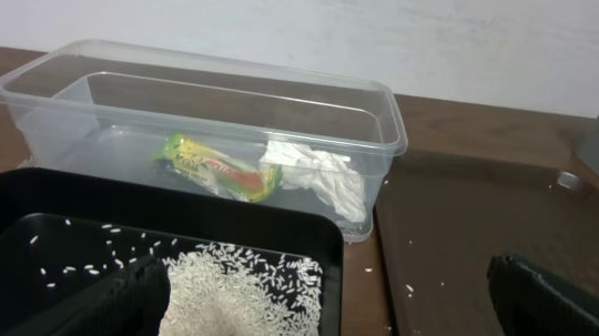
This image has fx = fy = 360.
Moving straight along its axis, the tool tip reaches the level of the wrapper at <219, 163> after 181 millimeters.
For the fingers to line up with the wrapper at <219, 163>, the hand should shift 85 millimeters left.
